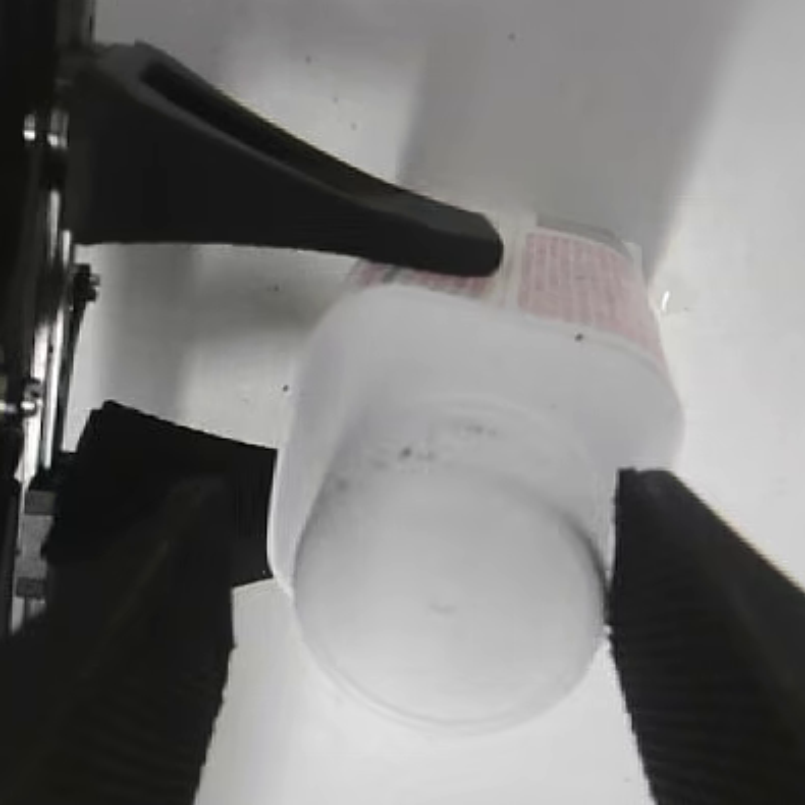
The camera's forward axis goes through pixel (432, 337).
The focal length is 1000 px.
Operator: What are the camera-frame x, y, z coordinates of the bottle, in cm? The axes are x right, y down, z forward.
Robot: (0.5, 1.0, 12.9)
